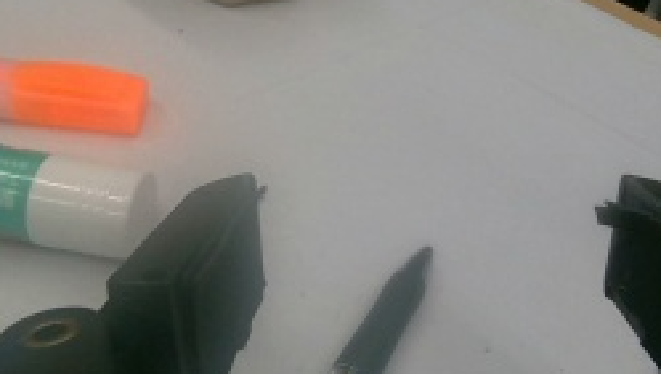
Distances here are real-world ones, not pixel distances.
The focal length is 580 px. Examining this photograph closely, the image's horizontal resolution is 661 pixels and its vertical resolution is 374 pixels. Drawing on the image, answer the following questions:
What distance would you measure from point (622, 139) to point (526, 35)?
0.331 ft

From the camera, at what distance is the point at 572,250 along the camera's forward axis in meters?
0.203

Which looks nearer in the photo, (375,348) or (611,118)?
(375,348)

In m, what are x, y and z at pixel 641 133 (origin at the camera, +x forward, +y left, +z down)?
(0.273, -0.155, -0.027)

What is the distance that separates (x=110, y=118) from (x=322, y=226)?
0.272ft

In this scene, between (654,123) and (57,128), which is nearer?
(57,128)

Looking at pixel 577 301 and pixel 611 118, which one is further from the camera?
pixel 611 118

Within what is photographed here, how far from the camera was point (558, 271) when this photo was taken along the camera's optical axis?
194mm

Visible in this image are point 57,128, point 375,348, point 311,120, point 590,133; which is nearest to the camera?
point 375,348

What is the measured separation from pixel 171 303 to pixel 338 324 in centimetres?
10.2

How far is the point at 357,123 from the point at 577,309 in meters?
0.114

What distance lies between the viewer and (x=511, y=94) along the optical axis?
282 millimetres

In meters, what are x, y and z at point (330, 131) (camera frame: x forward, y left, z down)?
(0.235, -0.001, -0.022)

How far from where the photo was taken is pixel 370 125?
0.793 ft

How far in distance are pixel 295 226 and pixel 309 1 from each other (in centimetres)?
17.3

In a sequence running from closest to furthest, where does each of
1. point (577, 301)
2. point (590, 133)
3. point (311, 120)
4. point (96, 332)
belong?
1. point (96, 332)
2. point (577, 301)
3. point (311, 120)
4. point (590, 133)

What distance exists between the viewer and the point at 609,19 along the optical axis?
382mm

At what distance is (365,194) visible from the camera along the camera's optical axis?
0.685 ft

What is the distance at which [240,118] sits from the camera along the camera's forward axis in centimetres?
23.2

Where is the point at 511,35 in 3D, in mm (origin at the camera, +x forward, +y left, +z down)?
(334, -107, -90)

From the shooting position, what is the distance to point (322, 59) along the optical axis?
0.906ft

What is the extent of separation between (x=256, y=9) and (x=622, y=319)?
0.226m

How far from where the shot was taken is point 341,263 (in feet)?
0.600
